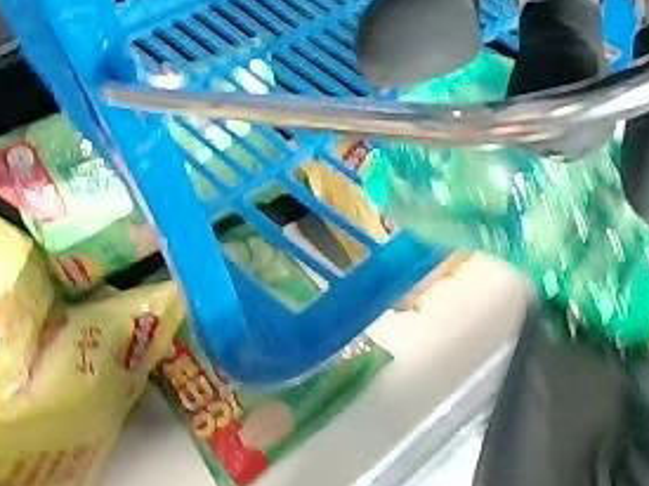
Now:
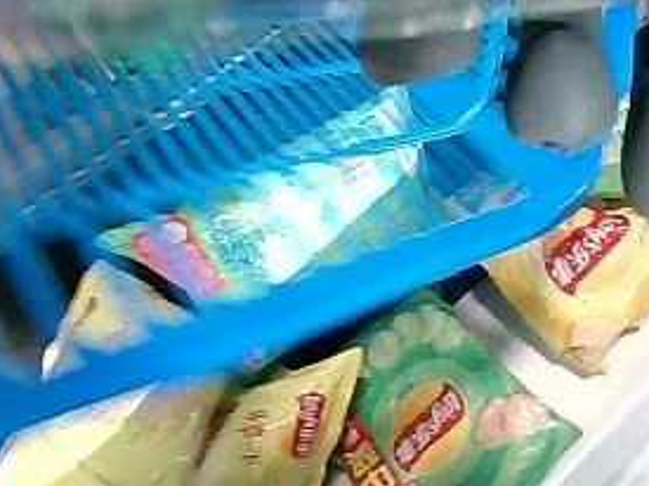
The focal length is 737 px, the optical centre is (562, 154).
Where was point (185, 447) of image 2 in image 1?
[17, 353]
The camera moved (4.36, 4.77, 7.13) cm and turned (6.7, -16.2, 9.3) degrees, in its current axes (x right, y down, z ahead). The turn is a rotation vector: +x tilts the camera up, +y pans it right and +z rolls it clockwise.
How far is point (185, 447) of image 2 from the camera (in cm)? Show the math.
Match in image 1: (17, 353)
Lens distortion: small
Without the rotation = (17, 353) rotated by (-6.7, 16.2, -9.3) degrees = (314, 476)
Parallax in x = 314 - 185 = 129 px
Pixels from centre = 314 - 562 = -248 px
Depth = (focal length · move right - pixels from centre · move ahead) / parallax = (737 · 4.36 - (-248) · 7.13) / 129 = (3213.32 - (-1768.24)) / 129 = 4981.56 / 129 = 38.6 cm
